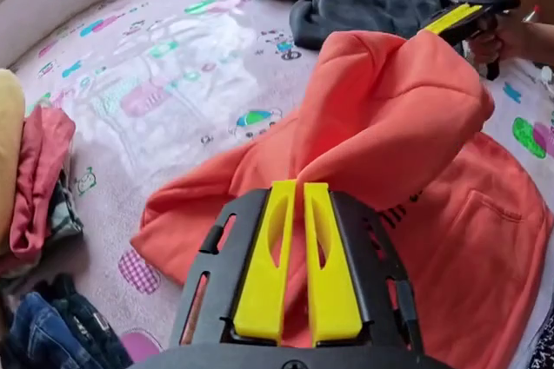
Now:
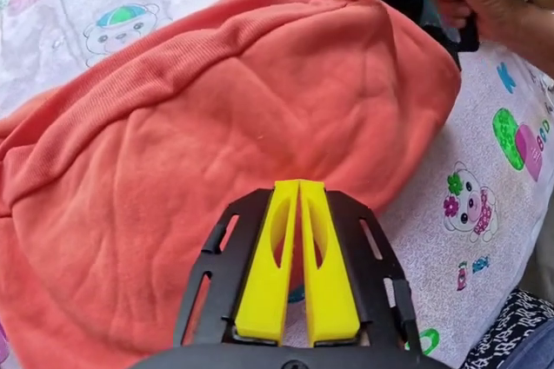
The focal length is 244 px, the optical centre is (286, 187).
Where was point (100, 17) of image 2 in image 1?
[237, 119]
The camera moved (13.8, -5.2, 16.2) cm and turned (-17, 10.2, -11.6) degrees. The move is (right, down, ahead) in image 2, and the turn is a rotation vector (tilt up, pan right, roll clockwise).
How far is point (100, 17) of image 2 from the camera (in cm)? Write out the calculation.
Match in image 1: (237, 119)
Lens distortion: too large to triangulate
Estimated depth ≈ 24.9 cm
